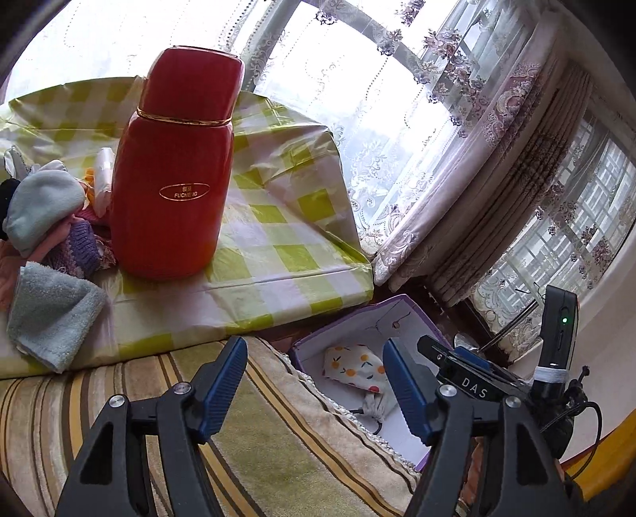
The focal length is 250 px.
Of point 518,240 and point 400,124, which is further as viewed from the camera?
point 518,240

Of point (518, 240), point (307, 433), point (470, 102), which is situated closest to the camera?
point (307, 433)

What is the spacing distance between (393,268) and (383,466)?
1236 millimetres

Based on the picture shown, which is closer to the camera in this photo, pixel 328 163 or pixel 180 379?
pixel 180 379

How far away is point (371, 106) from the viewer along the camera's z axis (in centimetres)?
72.8

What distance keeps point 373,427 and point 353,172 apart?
0.926 m

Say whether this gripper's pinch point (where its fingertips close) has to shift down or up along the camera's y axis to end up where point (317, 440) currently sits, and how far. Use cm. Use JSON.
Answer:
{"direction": "down", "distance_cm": 8.0}

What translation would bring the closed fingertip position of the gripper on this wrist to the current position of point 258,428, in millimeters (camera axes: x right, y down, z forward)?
(-36, 67, 6)

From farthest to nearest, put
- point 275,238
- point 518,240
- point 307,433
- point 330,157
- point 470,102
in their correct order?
point 518,240
point 470,102
point 330,157
point 275,238
point 307,433

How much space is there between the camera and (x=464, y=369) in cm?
14.2

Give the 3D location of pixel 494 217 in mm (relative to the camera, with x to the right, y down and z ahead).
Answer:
(1234, -390, 1304)

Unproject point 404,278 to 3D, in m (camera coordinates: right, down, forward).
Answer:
(0.522, 0.021, 1.349)

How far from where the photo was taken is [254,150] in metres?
0.466

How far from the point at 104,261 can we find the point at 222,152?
0.172 metres

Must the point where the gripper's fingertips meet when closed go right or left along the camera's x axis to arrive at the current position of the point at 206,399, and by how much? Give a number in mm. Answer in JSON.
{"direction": "left", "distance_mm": 36}

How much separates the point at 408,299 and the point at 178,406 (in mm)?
482

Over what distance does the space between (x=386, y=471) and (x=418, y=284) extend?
186.9 centimetres

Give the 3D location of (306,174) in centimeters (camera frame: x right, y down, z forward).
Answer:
(-1.4, -19.2, 44.3)

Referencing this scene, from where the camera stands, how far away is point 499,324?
156.5cm

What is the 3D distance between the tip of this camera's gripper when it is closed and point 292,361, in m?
0.166

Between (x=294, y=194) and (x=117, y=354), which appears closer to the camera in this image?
(x=117, y=354)

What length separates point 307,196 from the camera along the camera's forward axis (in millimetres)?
444

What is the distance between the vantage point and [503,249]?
1287 millimetres

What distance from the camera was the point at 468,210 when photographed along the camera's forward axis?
1148 mm

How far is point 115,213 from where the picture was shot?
0.575 ft

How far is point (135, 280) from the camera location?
0.710 feet

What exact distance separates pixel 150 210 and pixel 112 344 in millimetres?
126
